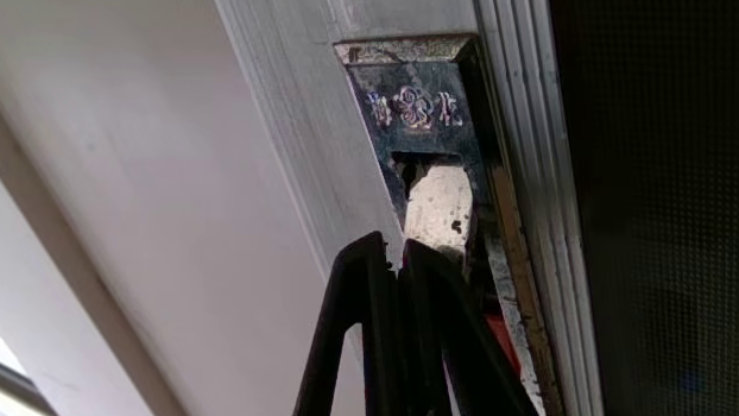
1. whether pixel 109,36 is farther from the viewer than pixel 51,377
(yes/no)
No.
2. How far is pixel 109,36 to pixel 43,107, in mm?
189
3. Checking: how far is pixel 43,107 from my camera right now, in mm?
745
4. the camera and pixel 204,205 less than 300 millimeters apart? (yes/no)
No.
